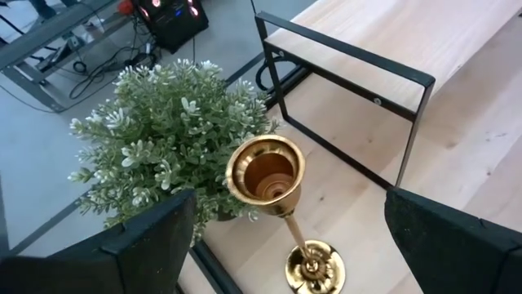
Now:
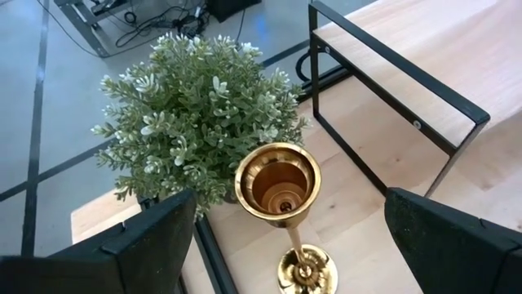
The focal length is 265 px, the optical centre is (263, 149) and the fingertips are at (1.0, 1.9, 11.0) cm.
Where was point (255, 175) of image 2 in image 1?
[244, 169]
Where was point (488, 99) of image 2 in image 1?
[430, 66]
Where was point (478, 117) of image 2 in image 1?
[425, 80]
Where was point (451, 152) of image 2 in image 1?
[412, 118]
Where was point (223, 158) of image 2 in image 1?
[207, 175]
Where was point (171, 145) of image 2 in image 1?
[155, 172]
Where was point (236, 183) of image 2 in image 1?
[228, 179]
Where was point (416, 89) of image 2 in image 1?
[368, 70]
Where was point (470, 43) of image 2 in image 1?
[403, 22]
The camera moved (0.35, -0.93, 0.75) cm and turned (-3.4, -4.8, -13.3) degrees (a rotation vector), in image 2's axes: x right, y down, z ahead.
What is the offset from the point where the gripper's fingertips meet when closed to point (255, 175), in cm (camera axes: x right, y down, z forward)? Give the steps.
Match in image 1: (244, 169)
Lens distortion: small
Without the rotation = (244, 169) rotated by (3.4, 4.8, 13.3) degrees = (264, 151)
Shift in y = 151 - 175 = -24 px
Pixels from centre = 151 - 149 = 2 px
Depth = (focal length * move down - pixels from centre * move ahead) / shift = (265 * (-0.93) - 2 * 0.75) / (-24) = (-246.45 - 1.5) / (-24) = -247.95 / (-24) = 10.3 cm
Right of the camera = (x - centre x) * depth / focal length = (255 - 263) * 10.3 / 265 = -0.3 cm
Down from the camera = (y - centre y) * depth / focal length = (175 - 149) * 10.3 / 265 = 1.0 cm
Offset = (right, down, depth) - fingertips = (-0.3, 1.0, 10.3) - (1.0, 1.9, 11.0) = (-1.3, -0.9, -0.7) cm
Between the fingers? maybe
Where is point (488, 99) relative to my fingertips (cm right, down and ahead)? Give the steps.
Match in image 1: (430, 66)
Lens distortion: small
Without the rotation = (430, 66) rotated by (3.4, 4.8, 13.3) degrees = (484, 90)
Shift in y = 90 - 99 = -9 px, too small to triangulate
Depth: about 21.2 cm
Right of the camera: about 18.3 cm
Down from the camera: about -4.1 cm
Offset = (right, down, depth) - fingertips = (18.3, -4.1, 21.2) - (1.0, 1.9, 11.0) = (17.3, -6.0, 10.2) cm
Between the fingers? no
